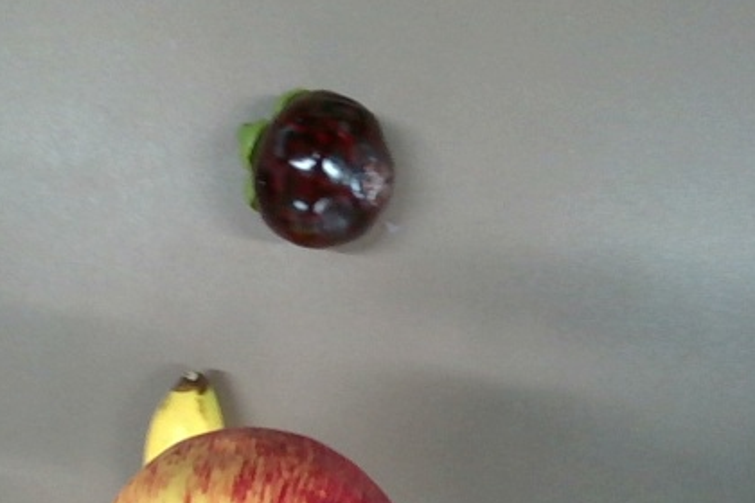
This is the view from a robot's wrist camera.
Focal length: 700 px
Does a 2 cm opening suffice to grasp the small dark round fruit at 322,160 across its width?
no
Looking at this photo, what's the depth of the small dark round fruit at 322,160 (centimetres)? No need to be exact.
26
